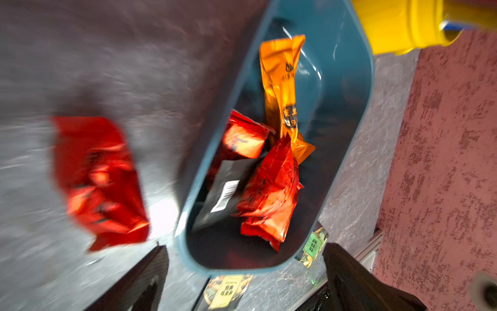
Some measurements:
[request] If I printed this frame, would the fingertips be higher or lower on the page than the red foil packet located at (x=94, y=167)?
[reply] lower
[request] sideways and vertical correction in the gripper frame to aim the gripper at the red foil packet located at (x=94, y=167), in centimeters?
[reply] 9.6 cm to the left, 3.2 cm up
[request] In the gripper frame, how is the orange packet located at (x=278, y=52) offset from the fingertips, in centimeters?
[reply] 3.0 cm to the right, 9.4 cm up, 12.4 cm forward
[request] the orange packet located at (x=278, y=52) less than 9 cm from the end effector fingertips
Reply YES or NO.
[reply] NO
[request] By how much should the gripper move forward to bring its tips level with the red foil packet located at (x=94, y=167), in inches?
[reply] 1.3 in
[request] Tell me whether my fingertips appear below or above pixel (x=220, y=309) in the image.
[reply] above
